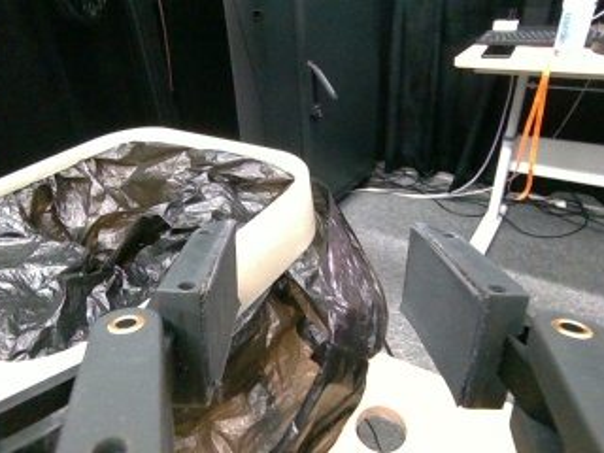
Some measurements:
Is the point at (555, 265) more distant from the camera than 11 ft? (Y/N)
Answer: N
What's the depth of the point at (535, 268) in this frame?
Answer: 5 ft
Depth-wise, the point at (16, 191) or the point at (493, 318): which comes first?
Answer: The point at (493, 318)
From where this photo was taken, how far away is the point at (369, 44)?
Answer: 6 ft
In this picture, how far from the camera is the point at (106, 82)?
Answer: 4 ft
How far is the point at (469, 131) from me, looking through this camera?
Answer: 6 ft
